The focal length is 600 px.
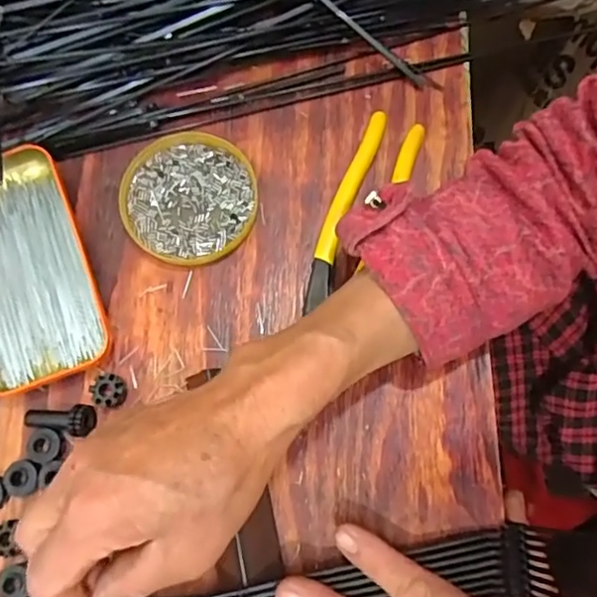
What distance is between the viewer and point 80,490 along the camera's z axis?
0.818ft

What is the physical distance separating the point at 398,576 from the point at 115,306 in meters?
0.218

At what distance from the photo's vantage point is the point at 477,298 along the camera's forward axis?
11.53 inches

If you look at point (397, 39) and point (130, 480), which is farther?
point (397, 39)

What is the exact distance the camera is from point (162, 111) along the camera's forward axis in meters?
0.390

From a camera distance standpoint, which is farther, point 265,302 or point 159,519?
point 265,302

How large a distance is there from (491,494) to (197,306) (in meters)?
0.199

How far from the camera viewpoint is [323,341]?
0.273 meters

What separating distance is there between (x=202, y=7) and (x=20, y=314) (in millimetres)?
227

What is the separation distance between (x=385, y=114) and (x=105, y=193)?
18.4 centimetres

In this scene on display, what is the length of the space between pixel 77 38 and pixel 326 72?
16.1 cm

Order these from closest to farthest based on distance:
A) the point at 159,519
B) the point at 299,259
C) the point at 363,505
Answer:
the point at 159,519
the point at 363,505
the point at 299,259

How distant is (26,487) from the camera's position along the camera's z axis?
33.0cm

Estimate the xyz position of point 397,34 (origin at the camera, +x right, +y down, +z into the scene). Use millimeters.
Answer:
(66, -177, 401)

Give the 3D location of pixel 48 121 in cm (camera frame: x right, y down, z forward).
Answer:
(-16.3, -11.5, 39.0)

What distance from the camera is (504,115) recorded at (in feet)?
2.531

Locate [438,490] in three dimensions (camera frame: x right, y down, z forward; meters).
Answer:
(0.078, 0.106, 0.331)

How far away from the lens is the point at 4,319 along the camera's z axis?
14.25 inches

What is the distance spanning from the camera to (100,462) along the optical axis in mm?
257

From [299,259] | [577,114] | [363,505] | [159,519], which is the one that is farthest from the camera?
[299,259]

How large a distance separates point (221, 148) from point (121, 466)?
0.690 ft

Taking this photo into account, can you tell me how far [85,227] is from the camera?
375mm

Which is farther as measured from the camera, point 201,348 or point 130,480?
point 201,348
